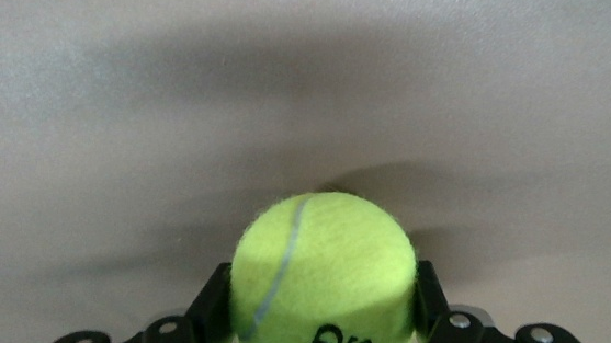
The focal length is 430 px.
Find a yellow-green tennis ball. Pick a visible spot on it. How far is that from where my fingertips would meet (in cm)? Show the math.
Where the fingertips would meet: pixel (325, 282), depth ≈ 16.4 cm
Yellow-green tennis ball: pixel (325, 265), depth ≈ 12.8 cm
Ahead = object depth − fingertip depth = 12.8 − 16.4 = -3.6 cm
Right of the fingertips ≈ 0.2 cm
Down from the fingertips ≈ -1.8 cm
Distance = √(ahead² + right² + down²) = √((-3.6)² + 0.2² + (-1.8)²) = 4.0 cm
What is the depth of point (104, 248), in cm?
18.6
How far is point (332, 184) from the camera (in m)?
0.177
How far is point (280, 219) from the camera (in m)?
0.141
